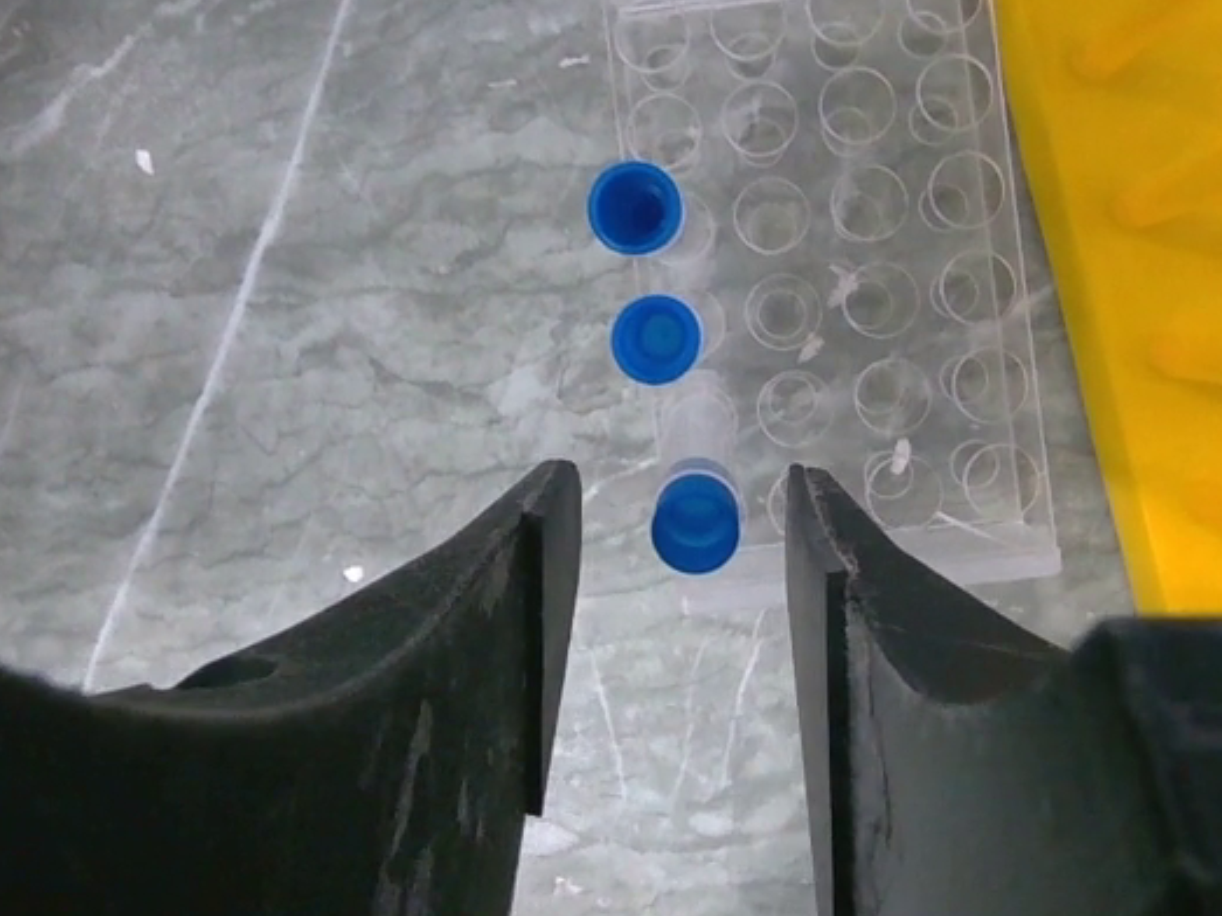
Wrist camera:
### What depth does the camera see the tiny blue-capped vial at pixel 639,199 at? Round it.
The tiny blue-capped vial at pixel 639,199 lies at roughly 0.14 meters from the camera.

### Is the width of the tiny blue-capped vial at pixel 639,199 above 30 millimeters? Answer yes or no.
No.

